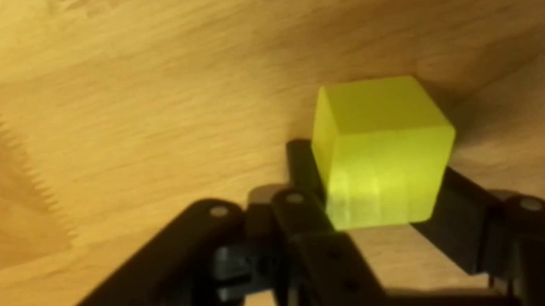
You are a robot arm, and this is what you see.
By my estimate, the yellow block at [384, 152] is 13.0 centimetres from the camera.
By my estimate, point [342, 169] is 13.3 centimetres from the camera.
By my estimate, point [439, 186] is 13.6 centimetres from the camera.
By my estimate, point [364, 283] is 9.1 centimetres from the camera.
By my estimate, point [315, 251] is 9.9 centimetres from the camera.
By my estimate, point [490, 258] is 9.9 centimetres from the camera.
The range offset of point [254, 132] beyond point [295, 168] is 2.2 centimetres.
The estimated distance from the yellow block at [384, 152] to point [315, 251] is 4.2 centimetres.
